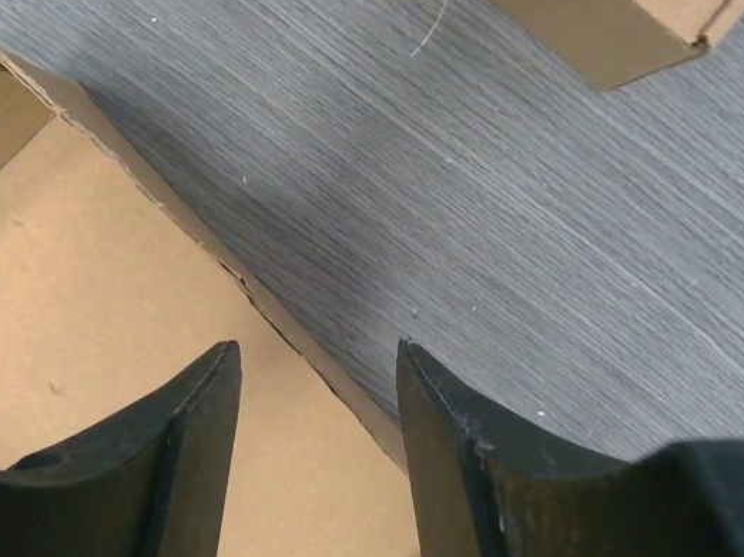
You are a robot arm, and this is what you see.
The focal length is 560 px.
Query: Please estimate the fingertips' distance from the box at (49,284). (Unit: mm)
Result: 132 millimetres
